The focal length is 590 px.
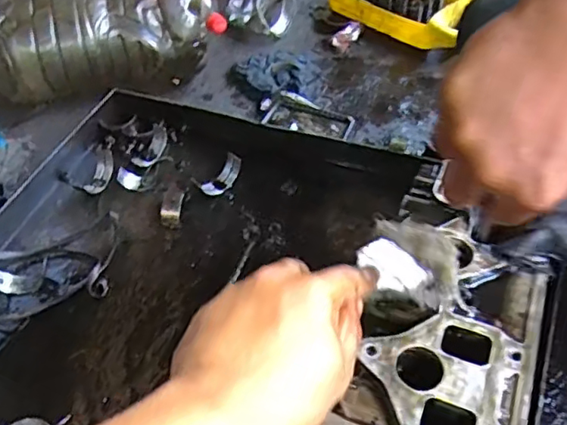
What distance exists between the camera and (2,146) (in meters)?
0.862

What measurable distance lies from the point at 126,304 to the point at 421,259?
43.6cm

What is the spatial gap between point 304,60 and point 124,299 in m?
0.529

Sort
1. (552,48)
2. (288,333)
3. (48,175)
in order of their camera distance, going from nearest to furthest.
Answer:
1. (552,48)
2. (288,333)
3. (48,175)

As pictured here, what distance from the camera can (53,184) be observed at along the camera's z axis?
2.773ft

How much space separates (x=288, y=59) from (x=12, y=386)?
66.2 centimetres

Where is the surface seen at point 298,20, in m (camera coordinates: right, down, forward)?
(0.028, -0.362, 1.108)

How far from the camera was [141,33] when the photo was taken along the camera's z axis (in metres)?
0.904

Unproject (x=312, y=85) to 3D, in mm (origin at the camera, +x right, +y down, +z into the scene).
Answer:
(48, -210, 976)

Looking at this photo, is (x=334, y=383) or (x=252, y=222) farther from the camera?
(x=252, y=222)

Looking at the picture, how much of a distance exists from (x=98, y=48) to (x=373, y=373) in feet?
2.335

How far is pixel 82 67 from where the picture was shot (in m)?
0.906

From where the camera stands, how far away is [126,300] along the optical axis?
28.77 inches

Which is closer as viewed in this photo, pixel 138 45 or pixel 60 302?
pixel 60 302

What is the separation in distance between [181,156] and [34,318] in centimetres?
31.0

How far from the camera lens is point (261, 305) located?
0.307 meters

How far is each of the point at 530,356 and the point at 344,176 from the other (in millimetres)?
445

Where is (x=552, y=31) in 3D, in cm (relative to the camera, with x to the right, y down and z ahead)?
(11.5, -7.8, 25.3)

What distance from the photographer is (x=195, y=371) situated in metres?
0.285

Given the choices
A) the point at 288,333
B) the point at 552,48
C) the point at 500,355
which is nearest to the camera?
the point at 552,48

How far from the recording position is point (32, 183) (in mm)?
819

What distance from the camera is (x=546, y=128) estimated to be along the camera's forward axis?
255 millimetres

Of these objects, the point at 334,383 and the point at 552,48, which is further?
the point at 334,383
